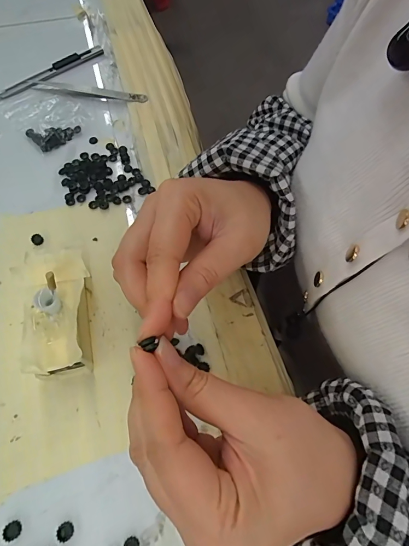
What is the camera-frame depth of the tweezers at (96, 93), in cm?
36.4
